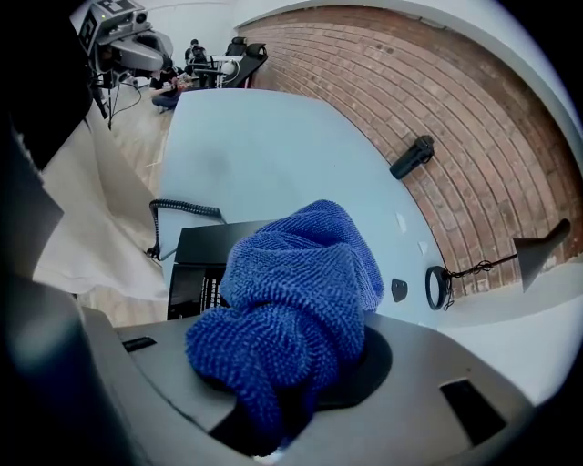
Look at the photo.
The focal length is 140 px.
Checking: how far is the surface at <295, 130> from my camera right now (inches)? 14.8
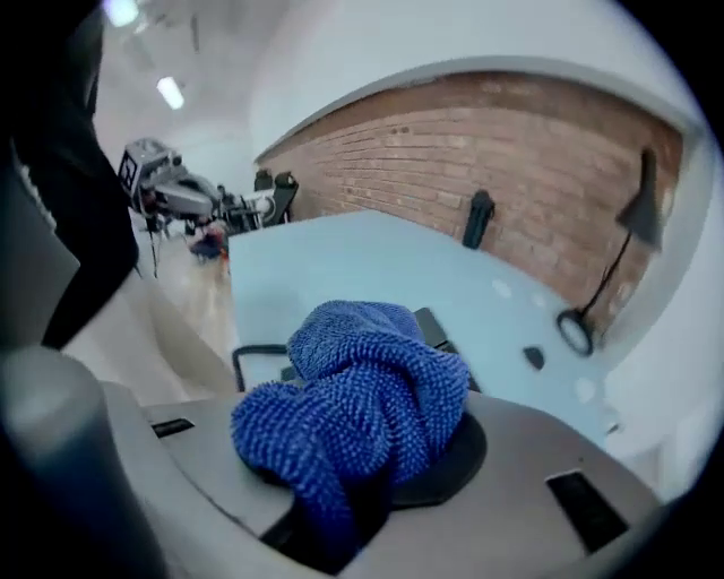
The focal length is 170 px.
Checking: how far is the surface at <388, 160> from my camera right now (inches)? 30.9
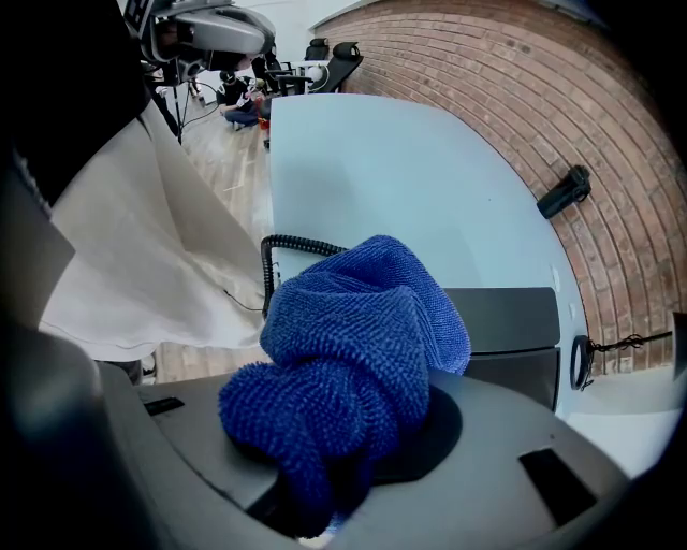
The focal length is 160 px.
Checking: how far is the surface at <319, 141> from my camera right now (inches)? 10.2
